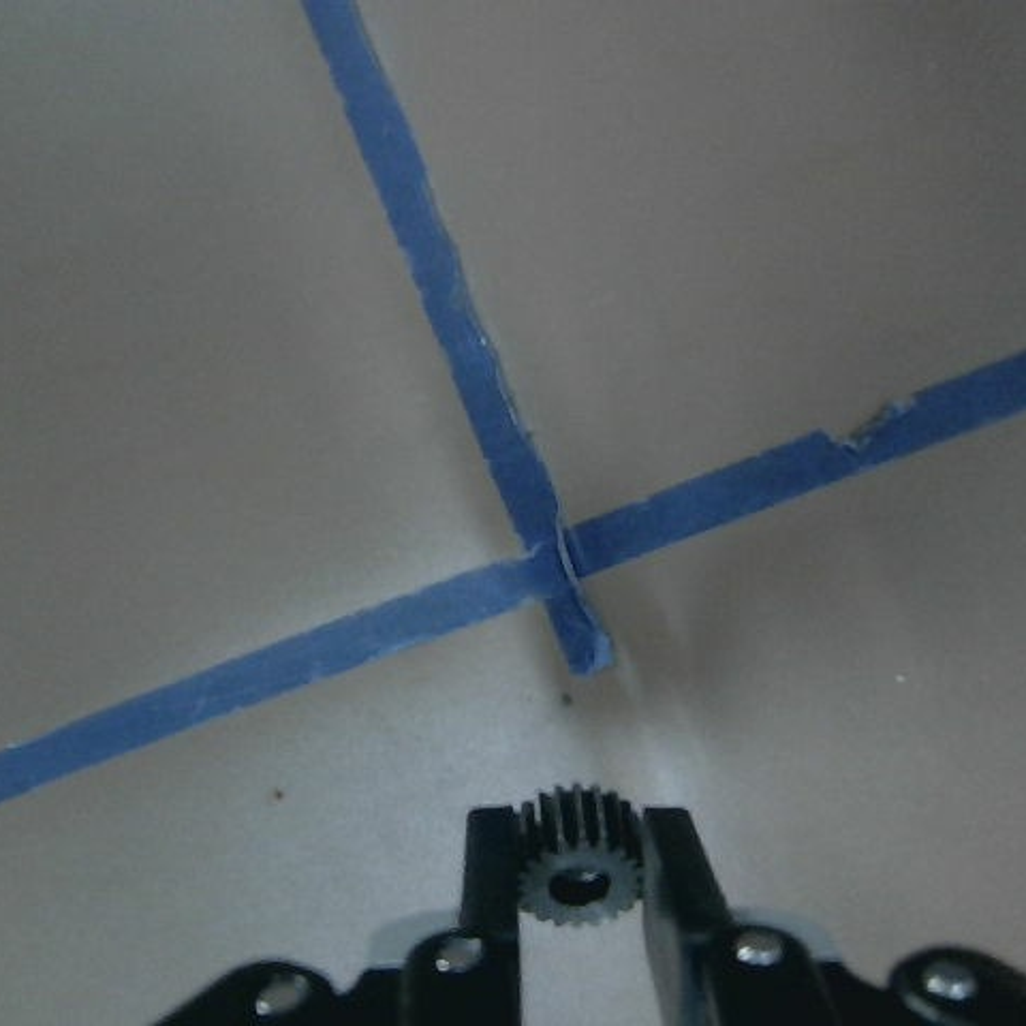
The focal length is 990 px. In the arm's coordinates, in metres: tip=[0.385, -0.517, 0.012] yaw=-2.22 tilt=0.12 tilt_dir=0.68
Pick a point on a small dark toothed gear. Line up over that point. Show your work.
Small dark toothed gear: at (582, 845)
Spot straight below the gripper: (577, 870)
Error right in the image: about 0.001 m
Error up in the image: about 0.008 m
Image right, in the arm's axes = (cos(yaw), sin(yaw)) = (cos(-2.22), sin(-2.22)) = (-0.605, -0.797)
Image up, in the arm's axes = (-sin(yaw), cos(yaw)) = (0.797, -0.605)
Move = error right * image right + error up * image up = 0.001 * (-0.605, -0.797) + 0.008 * (0.797, -0.605) = (0.006, -0.006) m
New position = tip + move = (0.385, -0.517) + (0.006, -0.006) = (0.391, -0.523) m
Length of the move = sqrt(0.006^2 + (-0.006)^2) = 0.008 m
Lined up before moving (within 0.02 m)? 0.008 < 0.02, so yes
